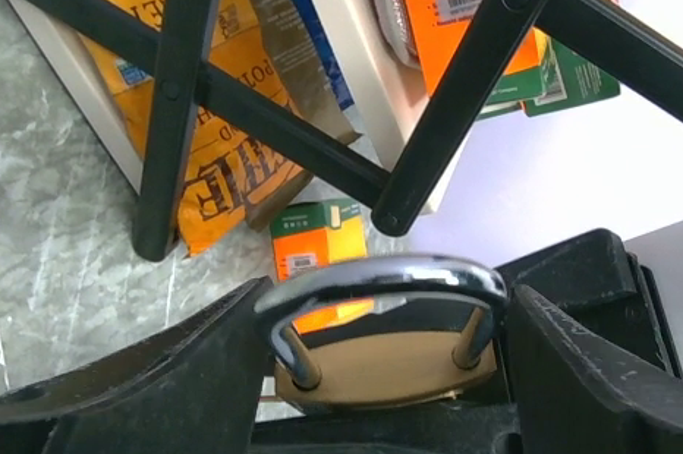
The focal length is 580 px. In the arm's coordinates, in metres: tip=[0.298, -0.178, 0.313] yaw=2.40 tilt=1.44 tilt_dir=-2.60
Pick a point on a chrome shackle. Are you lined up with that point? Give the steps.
Chrome shackle: pixel (386, 278)
Spot straight below the gripper: left of the picture
Offset right in the picture ≈ -0.047 m (as if seen from straight overhead; perspective puts the point's pixel right of the landing spot)
Offset up in the picture ≈ -0.011 m
Picture right, in the arm's axes = (cos(yaw), sin(yaw)) = (cos(2.40), sin(2.40)) = (-0.737, 0.675)
Picture up, in the arm's axes = (-sin(yaw), cos(yaw)) = (-0.675, -0.737)
Move = offset right * picture right + offset up * picture up = -0.047 * (-0.737, 0.675) + (-0.011) * (-0.675, -0.737) = (0.042, -0.024) m
Goal = tip + move = (0.298, -0.178) + (0.042, -0.024) = (0.340, -0.202) m
Distance to move = sqrt(0.042^2 + (-0.024)^2) = 0.048 m
Lined up (within 0.02 m)? 0.048 >= 0.02, so no
